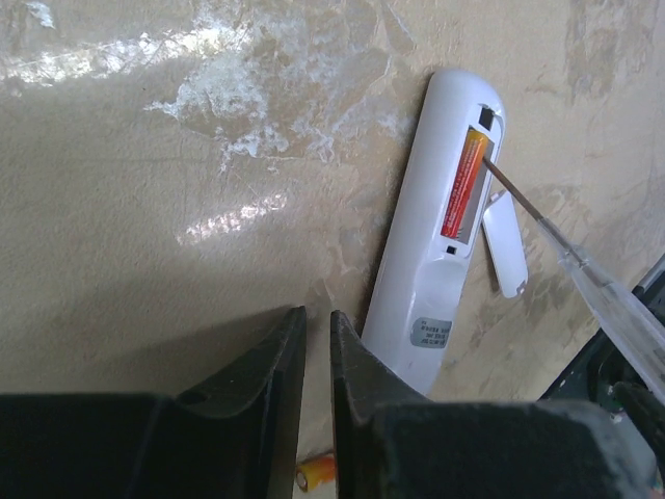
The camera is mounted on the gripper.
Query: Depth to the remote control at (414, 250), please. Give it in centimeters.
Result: 16 cm
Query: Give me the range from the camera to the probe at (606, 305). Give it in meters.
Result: 0.12 m
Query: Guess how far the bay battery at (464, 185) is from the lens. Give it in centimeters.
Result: 16 cm
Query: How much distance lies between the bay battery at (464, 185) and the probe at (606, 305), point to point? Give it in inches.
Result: 3 in
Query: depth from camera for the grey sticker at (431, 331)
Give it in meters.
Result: 0.17 m
